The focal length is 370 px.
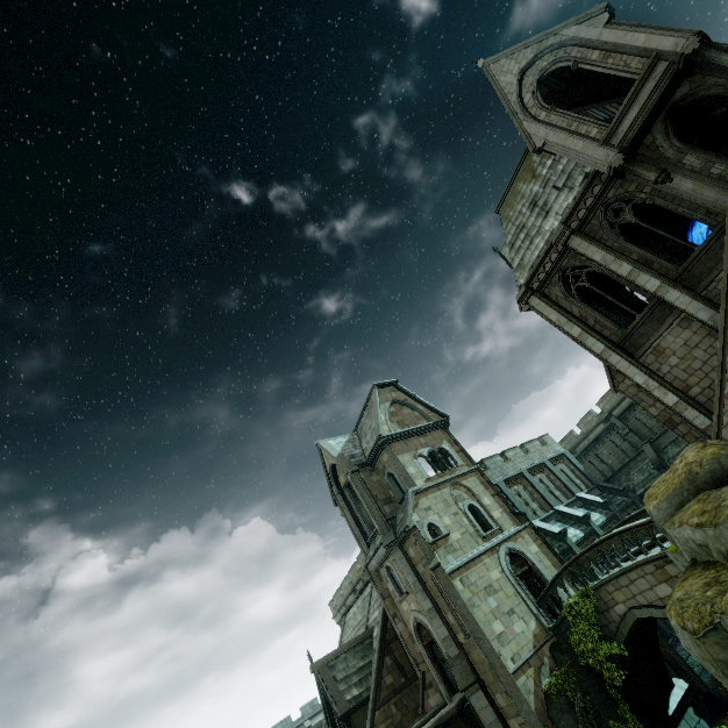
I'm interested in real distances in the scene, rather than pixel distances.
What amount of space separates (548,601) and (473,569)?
368 cm

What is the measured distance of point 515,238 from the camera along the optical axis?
2197 cm

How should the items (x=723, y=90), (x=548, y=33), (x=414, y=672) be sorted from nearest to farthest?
1. (x=723, y=90)
2. (x=548, y=33)
3. (x=414, y=672)

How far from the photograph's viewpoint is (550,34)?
16.9 metres

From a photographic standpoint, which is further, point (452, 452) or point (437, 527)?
point (452, 452)

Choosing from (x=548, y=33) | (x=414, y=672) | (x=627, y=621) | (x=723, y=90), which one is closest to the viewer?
(x=723, y=90)

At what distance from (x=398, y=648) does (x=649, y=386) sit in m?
22.6

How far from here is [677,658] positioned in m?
20.1

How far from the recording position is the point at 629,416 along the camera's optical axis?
3367 centimetres

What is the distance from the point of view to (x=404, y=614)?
22140 millimetres

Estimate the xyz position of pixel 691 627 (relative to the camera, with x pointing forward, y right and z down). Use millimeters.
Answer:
(5248, 4631, 3723)

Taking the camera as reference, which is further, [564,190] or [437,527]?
[437,527]

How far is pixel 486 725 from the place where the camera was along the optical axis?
16427mm

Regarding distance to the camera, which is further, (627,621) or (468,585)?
(468,585)

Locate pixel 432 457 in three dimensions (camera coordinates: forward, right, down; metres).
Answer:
(29.24, 5.40, 7.39)

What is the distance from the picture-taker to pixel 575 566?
17181 millimetres

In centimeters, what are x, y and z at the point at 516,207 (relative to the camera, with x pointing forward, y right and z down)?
(2239, 920, -935)

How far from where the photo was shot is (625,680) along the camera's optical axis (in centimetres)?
1574

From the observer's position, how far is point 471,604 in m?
18.3

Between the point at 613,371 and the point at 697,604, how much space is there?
14.2 meters

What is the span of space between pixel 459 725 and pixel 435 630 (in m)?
3.70

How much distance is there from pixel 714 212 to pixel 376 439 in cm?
1954

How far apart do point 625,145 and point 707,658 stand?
1774 centimetres
